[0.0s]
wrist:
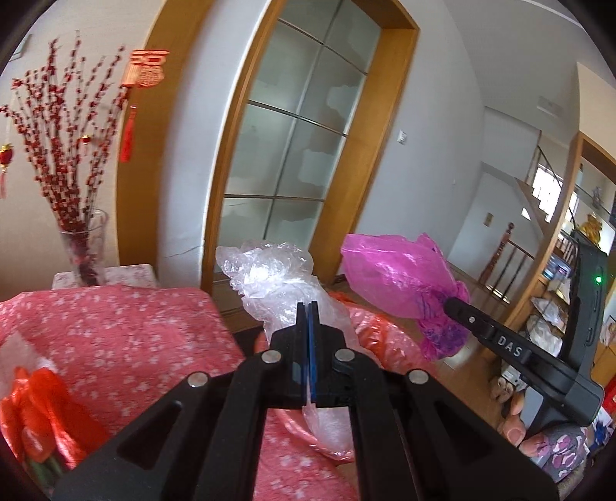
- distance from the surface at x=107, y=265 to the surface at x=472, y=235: 5489 mm.
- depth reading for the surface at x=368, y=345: 416 mm.
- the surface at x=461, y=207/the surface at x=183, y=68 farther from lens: The surface at x=461, y=207.
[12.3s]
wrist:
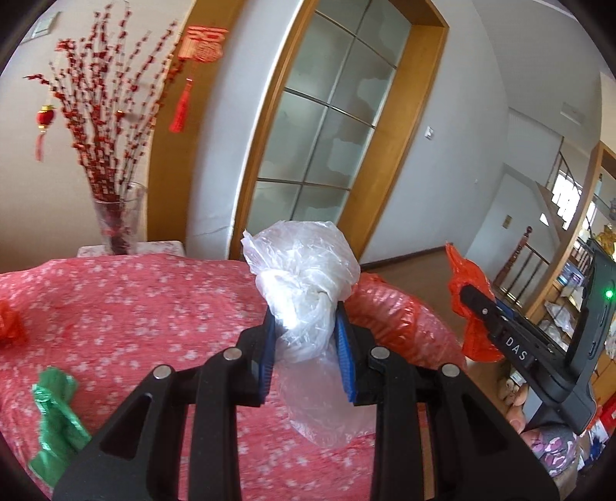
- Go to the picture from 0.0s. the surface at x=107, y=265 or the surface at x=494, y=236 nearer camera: The surface at x=107, y=265.
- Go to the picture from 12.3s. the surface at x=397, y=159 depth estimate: 1339 mm.
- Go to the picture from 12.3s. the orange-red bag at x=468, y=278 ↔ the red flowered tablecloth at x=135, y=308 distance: 366 mm.
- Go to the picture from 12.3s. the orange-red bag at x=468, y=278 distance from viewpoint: 189 mm.
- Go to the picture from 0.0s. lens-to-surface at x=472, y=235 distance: 4095 mm.
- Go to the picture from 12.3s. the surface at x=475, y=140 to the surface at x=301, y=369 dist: 2916 mm.
